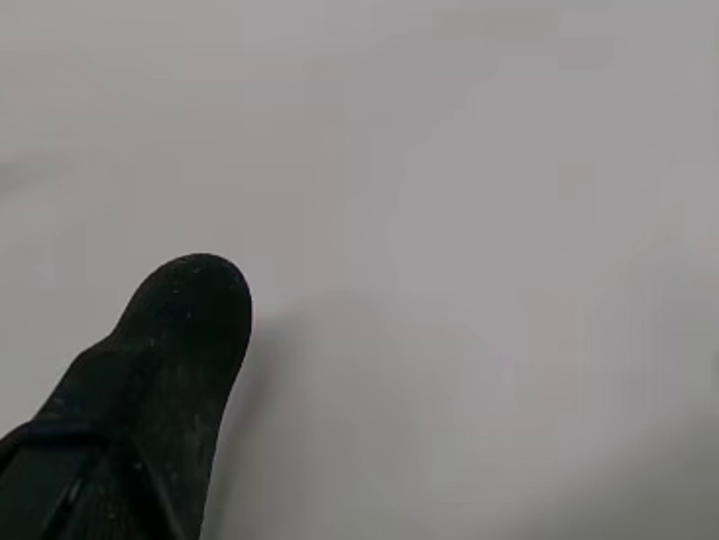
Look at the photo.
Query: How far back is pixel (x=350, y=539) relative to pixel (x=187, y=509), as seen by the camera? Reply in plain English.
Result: Depth difference is 2.1 centimetres.
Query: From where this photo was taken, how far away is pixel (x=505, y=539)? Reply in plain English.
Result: Maybe 9.7 centimetres.
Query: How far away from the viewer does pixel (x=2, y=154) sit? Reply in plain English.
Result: Depth: 16.6 centimetres.
